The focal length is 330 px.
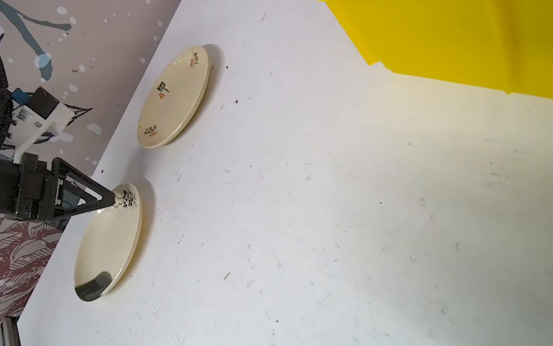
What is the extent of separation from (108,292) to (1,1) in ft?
1.553

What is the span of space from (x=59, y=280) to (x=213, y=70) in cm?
39.2

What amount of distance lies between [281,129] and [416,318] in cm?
19.2

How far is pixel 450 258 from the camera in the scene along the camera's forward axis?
191 mm

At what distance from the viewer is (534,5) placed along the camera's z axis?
5.94 inches

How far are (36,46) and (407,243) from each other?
65.4 centimetres

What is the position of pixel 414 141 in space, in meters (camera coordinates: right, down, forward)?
(0.091, -0.018, 0.237)

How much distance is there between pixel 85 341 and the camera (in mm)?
380

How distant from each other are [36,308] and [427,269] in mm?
604

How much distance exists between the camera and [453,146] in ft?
0.720

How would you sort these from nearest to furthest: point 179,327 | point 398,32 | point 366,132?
point 398,32 < point 366,132 < point 179,327

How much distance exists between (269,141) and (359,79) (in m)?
0.094

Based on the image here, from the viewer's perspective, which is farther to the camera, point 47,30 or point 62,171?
point 47,30

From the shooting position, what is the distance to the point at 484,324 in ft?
0.554

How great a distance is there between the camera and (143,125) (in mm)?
497

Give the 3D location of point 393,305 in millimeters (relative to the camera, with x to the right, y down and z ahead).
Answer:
(68, 73, 197)

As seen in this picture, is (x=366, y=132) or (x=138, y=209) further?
(x=138, y=209)

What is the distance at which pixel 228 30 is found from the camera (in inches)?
18.84

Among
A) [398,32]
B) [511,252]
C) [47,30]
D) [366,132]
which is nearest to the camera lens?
[511,252]

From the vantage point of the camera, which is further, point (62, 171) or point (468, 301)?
point (62, 171)

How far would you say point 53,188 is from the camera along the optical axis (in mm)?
341

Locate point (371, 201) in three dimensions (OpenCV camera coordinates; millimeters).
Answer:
(64, 19, 236)

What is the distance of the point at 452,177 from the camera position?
0.693ft
